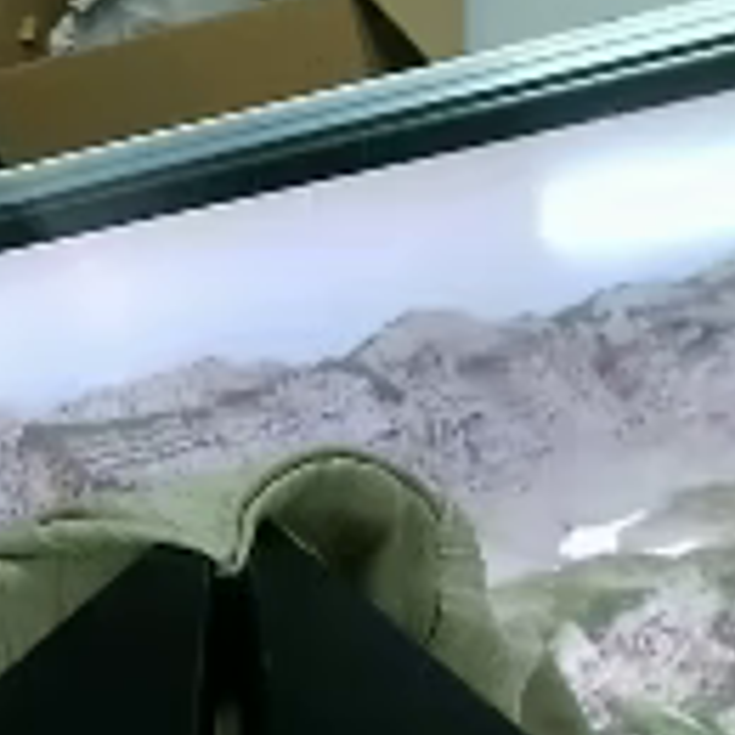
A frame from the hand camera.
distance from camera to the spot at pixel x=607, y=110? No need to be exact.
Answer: 102 cm
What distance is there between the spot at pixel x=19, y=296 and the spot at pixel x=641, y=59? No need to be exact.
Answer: 57 cm
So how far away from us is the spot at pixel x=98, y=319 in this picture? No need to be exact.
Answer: 110 cm
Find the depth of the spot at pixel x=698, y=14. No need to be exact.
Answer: 96 cm
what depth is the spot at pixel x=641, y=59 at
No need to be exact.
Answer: 97 cm
